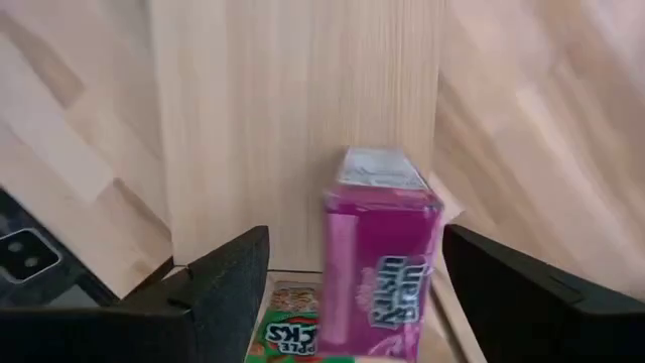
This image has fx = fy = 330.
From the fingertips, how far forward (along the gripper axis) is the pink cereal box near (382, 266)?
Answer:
0.6 centimetres from the fingertips.
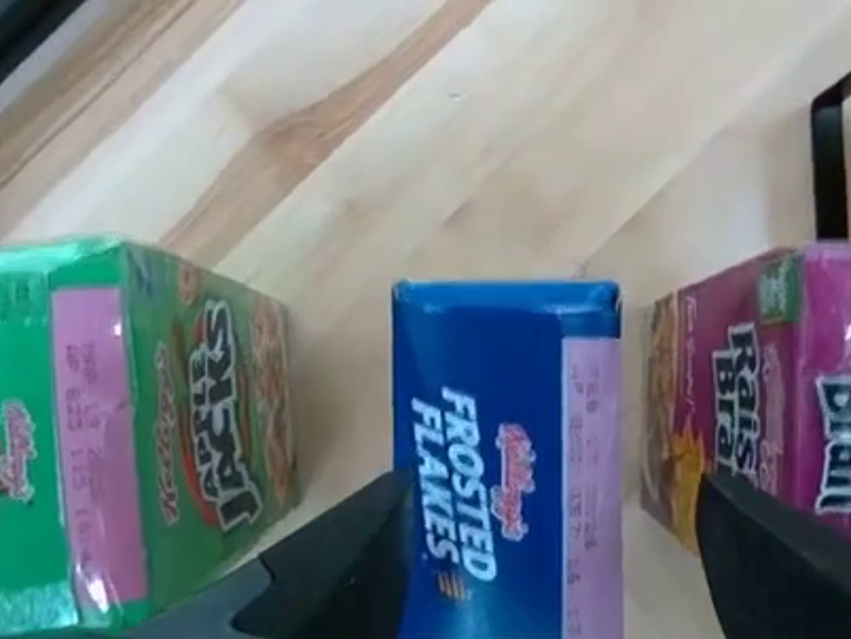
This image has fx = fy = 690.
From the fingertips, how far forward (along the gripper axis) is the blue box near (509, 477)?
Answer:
0.6 centimetres from the fingertips.
